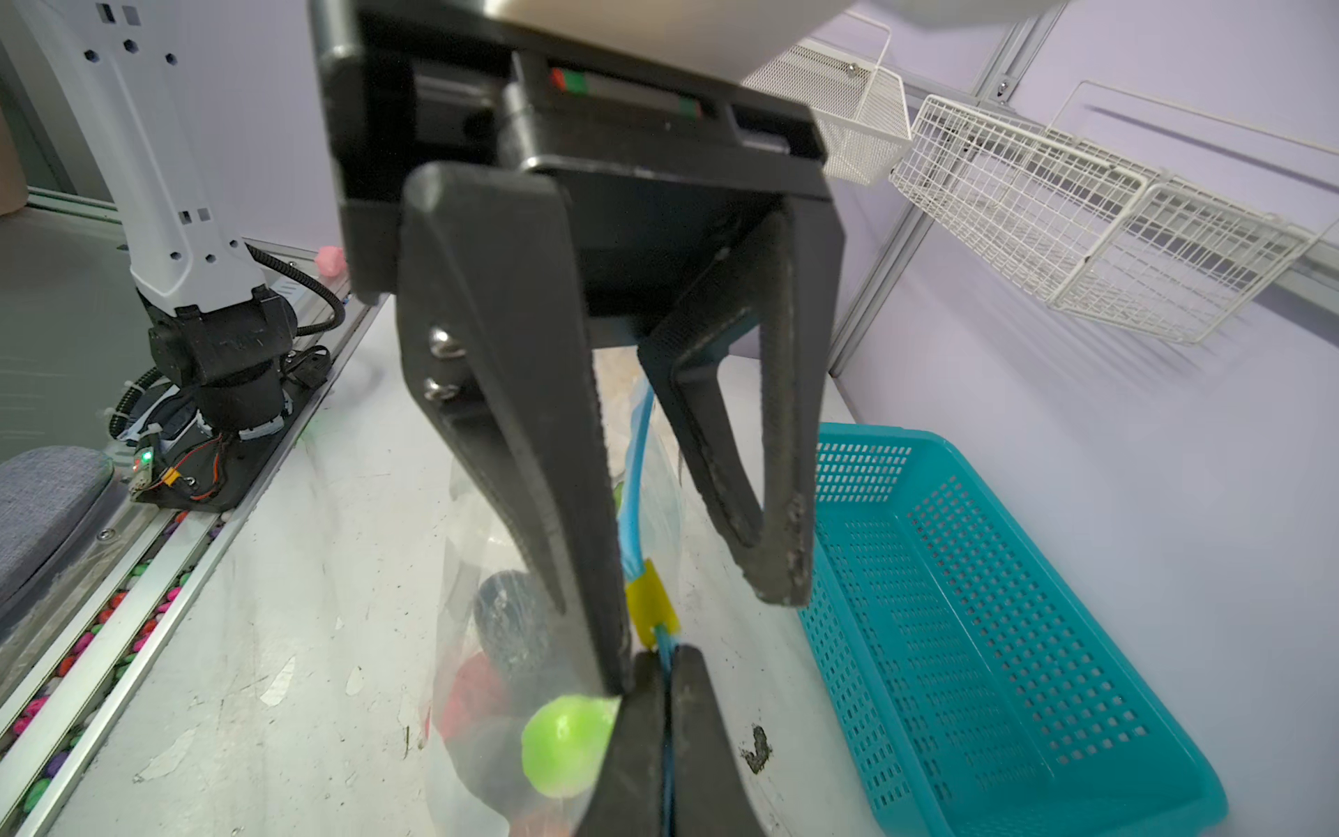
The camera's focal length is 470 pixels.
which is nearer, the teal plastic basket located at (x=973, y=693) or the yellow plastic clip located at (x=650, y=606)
the yellow plastic clip
